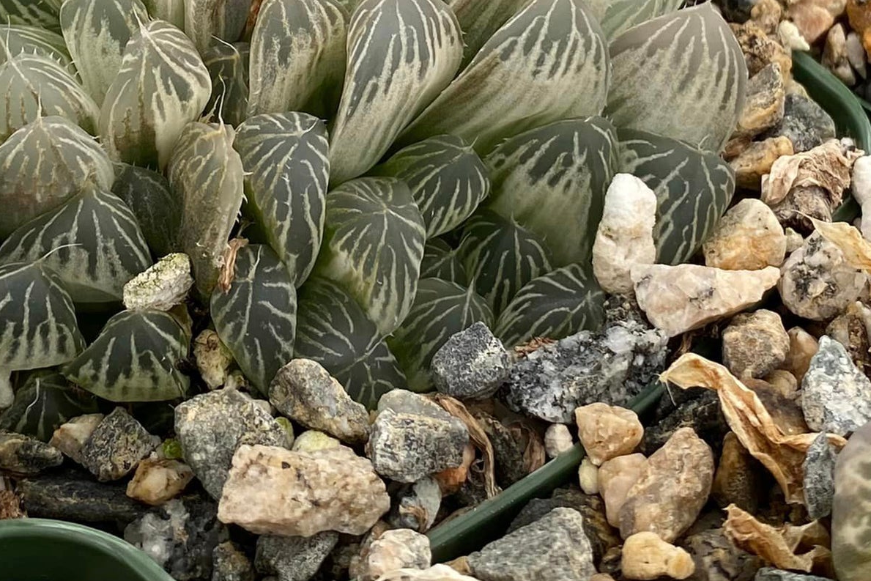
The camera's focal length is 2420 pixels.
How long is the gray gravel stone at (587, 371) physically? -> 0.6 inches
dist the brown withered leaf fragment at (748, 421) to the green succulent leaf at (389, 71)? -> 1.8 inches
